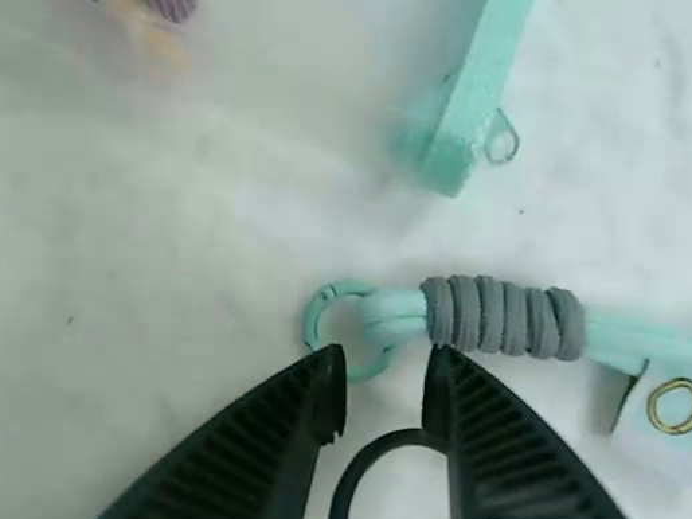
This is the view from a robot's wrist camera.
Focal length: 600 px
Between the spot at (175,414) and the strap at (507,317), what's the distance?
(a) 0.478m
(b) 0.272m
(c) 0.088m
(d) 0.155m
c

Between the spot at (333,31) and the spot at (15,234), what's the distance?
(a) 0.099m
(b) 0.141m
a

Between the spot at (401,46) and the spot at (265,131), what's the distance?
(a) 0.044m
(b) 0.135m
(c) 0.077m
a

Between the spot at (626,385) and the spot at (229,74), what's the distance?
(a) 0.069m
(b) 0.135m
b

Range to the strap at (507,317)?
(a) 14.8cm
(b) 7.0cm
a

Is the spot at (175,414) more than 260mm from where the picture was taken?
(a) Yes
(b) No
b

